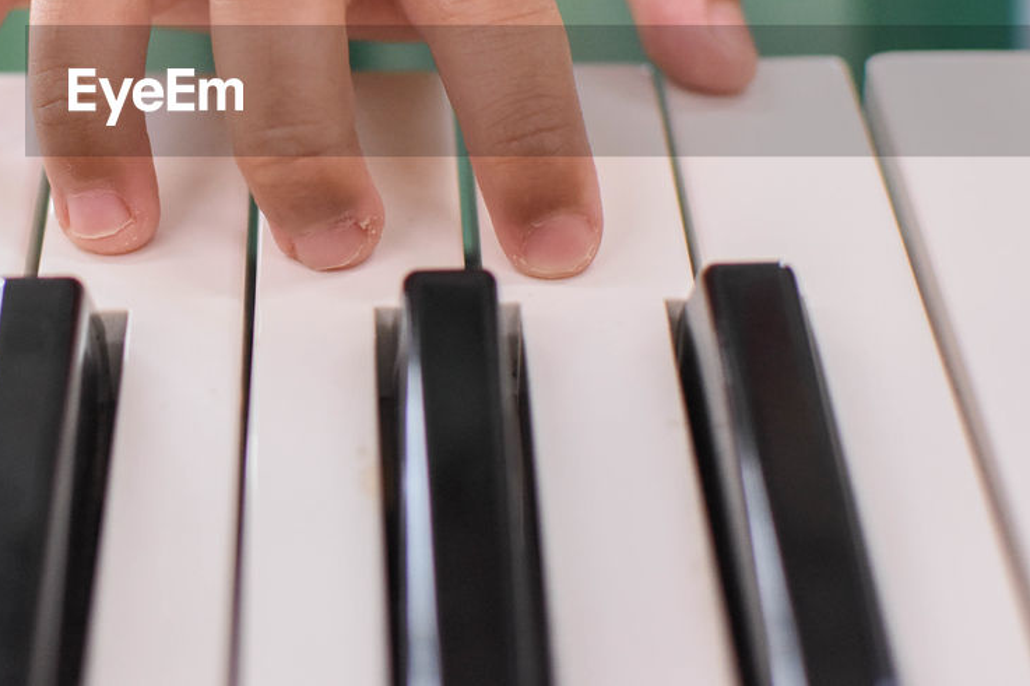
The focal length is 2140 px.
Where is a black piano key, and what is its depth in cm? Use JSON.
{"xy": [777, 482], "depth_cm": 22.8}
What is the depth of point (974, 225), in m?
0.26
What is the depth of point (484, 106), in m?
0.27
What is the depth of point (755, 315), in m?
0.24
